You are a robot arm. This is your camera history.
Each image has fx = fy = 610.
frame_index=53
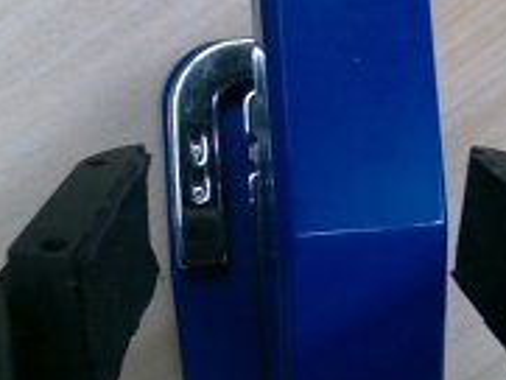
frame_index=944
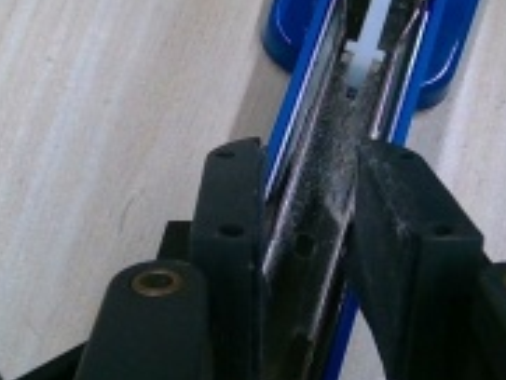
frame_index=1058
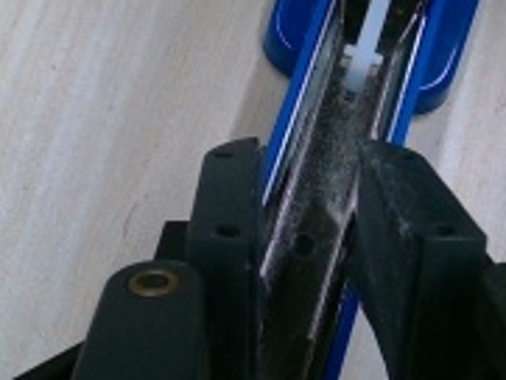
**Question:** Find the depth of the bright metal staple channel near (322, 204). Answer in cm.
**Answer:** 9.8 centimeters

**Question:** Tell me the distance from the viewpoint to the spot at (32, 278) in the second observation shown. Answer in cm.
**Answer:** 13.8 centimeters

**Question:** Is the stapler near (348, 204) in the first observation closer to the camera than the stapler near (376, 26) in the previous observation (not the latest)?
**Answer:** yes

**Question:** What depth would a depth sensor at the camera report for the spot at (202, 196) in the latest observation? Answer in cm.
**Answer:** 8.6 centimeters

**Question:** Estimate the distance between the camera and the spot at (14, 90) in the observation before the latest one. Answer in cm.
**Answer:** 15.2 centimeters

